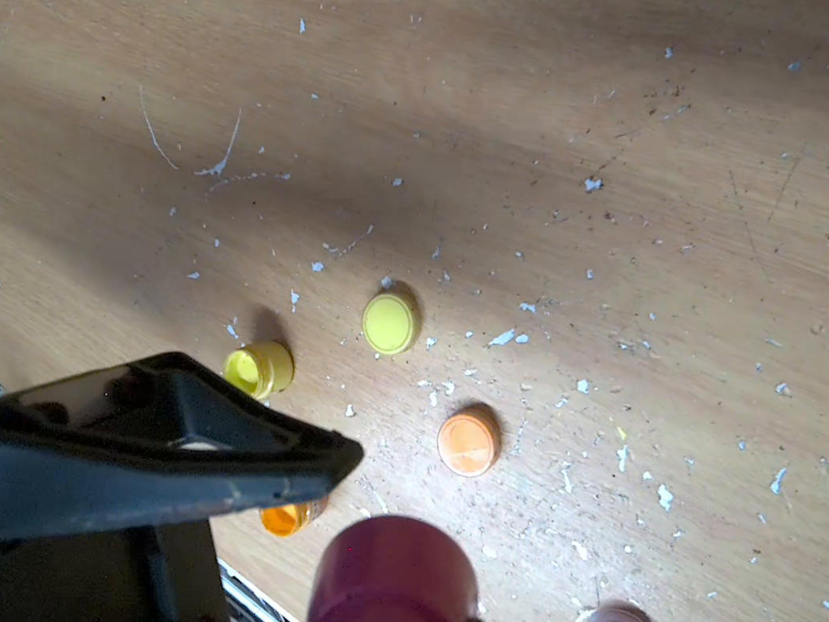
Q1. width of the orange lid @ 468,433, in metres? No need to be exact.
A1. about 0.03 metres

